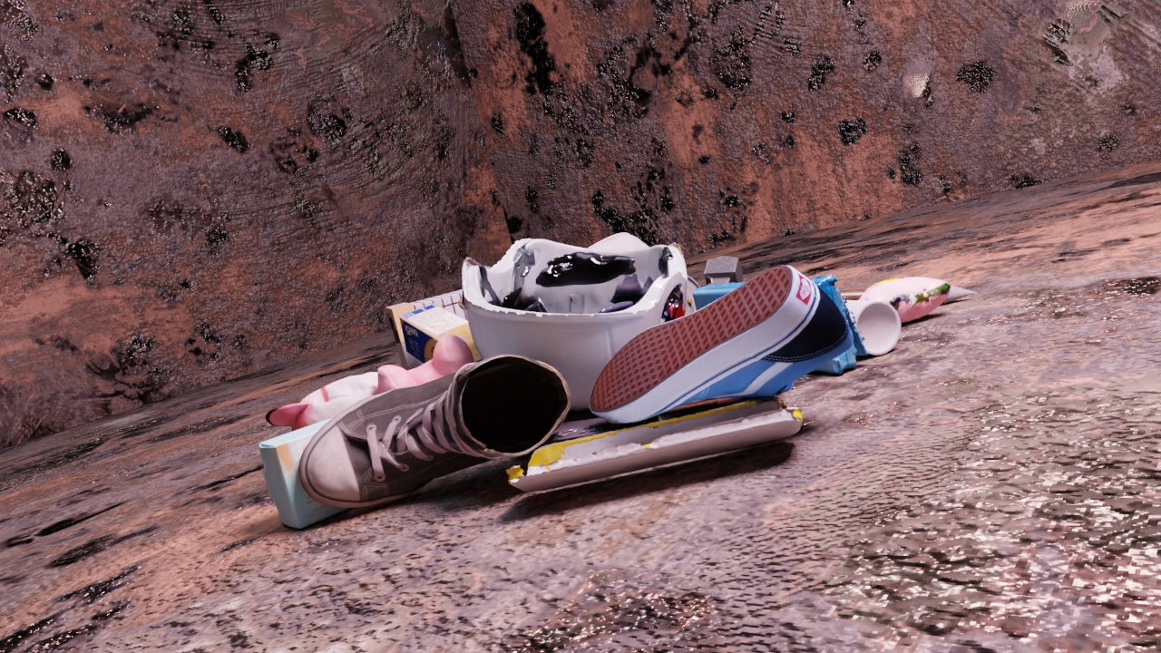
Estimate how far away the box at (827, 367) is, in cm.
86.1
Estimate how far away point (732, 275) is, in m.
0.995
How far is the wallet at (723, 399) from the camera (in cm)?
78.9
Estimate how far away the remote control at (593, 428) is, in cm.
72.9
